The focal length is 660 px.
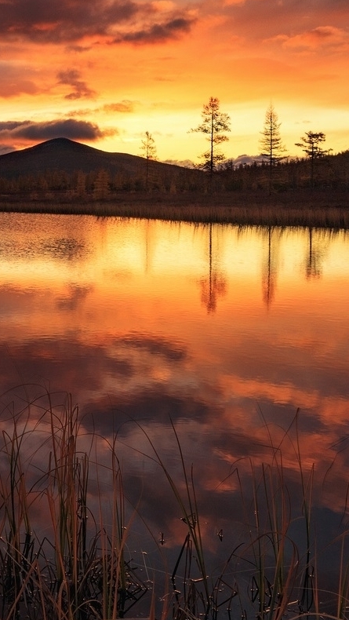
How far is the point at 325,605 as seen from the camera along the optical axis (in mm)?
3682

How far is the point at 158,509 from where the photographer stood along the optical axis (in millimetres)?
4805

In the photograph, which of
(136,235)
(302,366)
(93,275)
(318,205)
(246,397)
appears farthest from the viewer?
(318,205)

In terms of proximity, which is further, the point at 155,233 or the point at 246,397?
the point at 155,233

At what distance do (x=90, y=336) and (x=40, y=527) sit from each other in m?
6.42

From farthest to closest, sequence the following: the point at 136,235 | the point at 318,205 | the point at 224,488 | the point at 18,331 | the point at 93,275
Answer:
the point at 318,205
the point at 136,235
the point at 93,275
the point at 18,331
the point at 224,488

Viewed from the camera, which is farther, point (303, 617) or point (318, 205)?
point (318, 205)

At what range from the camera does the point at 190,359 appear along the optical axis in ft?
31.0

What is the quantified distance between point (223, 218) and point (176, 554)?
3630 cm

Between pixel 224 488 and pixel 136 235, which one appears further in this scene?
pixel 136 235

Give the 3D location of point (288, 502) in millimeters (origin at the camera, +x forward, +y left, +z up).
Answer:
(4789, -825, -1397)

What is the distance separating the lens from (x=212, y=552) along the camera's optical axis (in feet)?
13.9

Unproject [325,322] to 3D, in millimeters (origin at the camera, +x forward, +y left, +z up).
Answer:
(12241, -2786, -239)

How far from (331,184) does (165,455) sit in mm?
62446

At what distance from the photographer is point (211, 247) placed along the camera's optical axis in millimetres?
26122

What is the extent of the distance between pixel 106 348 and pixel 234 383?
2.49m

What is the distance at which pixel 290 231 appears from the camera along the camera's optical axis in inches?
1354

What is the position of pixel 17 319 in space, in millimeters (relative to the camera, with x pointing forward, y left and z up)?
(12089, 2842, -164)

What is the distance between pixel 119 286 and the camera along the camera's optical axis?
16441mm

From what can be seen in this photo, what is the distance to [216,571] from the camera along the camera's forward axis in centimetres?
402

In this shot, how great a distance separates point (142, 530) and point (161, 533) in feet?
0.45

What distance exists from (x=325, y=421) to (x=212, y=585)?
3398 millimetres

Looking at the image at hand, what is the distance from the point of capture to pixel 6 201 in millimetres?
69903
